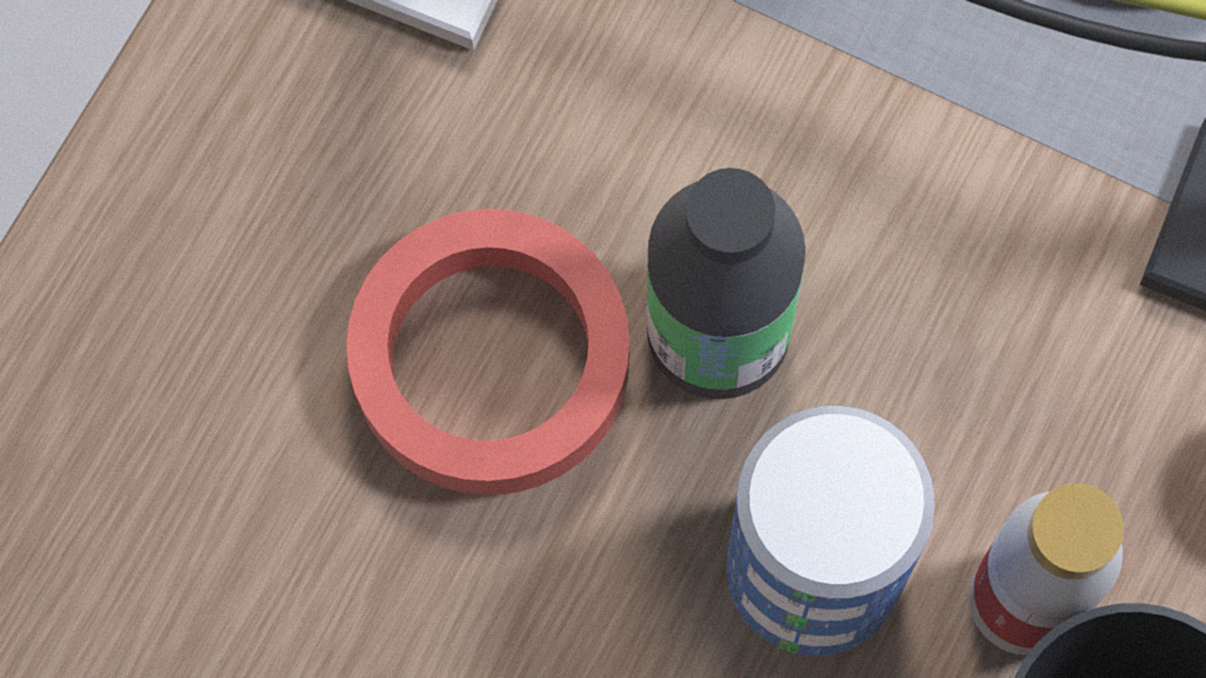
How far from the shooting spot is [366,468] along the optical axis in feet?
3.38

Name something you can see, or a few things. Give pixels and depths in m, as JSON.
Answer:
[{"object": "bottle", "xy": [1047, 565], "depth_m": 0.897}]

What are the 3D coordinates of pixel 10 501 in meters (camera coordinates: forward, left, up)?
(1.030, 0.225, -0.062)

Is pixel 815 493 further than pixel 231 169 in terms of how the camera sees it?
No

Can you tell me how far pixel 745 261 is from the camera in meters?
0.92

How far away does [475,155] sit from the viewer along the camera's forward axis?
106.6 centimetres

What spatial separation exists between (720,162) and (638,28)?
65 mm

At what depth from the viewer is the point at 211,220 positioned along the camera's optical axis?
3.479 ft

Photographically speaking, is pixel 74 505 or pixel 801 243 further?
pixel 74 505

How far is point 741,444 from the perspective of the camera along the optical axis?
1.03 metres

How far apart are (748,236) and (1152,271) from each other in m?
0.21

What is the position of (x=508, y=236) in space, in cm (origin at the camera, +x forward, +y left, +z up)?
(103.2, 3.6, 3.9)

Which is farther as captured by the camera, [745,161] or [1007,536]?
[745,161]

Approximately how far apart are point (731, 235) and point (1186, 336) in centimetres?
23.0

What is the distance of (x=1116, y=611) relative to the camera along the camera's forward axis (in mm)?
919

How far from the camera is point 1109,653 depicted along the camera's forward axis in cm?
95.9

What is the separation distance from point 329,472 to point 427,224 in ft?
0.33

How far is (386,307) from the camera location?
3.360 feet
